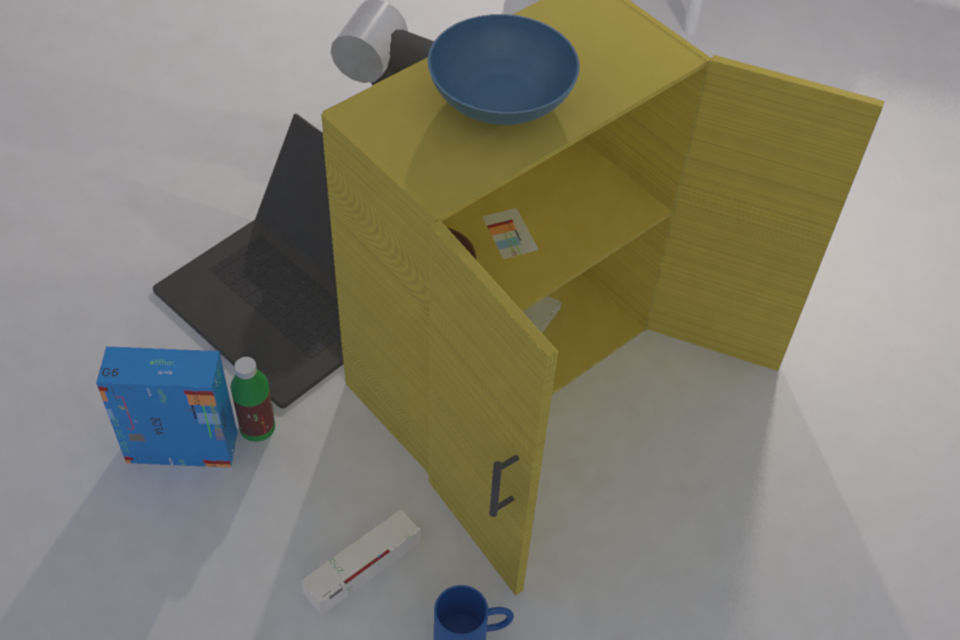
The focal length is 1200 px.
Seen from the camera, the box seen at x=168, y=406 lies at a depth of 5.5 feet.
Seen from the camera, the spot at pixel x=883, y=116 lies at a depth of 7.7 feet.
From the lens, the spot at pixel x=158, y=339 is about 6.4 feet away.
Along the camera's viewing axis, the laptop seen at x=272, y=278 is 6.7 feet out.
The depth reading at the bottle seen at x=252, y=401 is 5.8 feet.
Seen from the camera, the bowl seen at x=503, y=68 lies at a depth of 5.0 feet.
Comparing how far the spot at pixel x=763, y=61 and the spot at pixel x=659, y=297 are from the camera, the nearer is the spot at pixel x=659, y=297.
